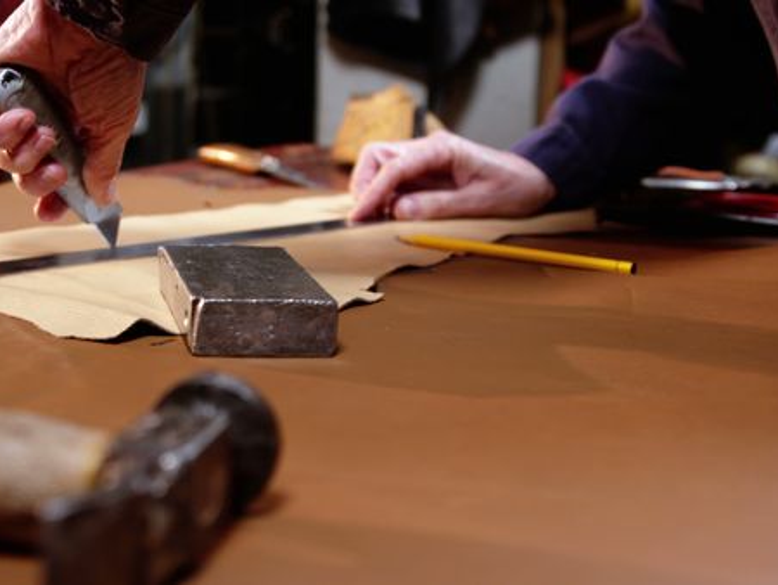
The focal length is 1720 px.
### I need to know which of the yellow pencil located at (519, 253) and the rusty metal block located at (246, 302) is farther from the camera.
[A] the yellow pencil
[B] the rusty metal block
A

### Depth reading at pixel (650, 127)?
[A] 2.25 meters
[B] 1.42 meters
[C] 0.90 meters
[D] 3.55 meters
B

### For this image, is pixel (415, 417) less than 0.6 meters away from the camera?
[A] Yes
[B] No
B

### Depth-wise, pixel (424, 163) or pixel (11, 395): which comes first?
[A] pixel (424, 163)
[B] pixel (11, 395)
B

### How far is the rusty metal block located at (246, 302) from the yellow pencil located at (519, 253)?
[A] 0.18 meters
[B] 0.30 meters
B

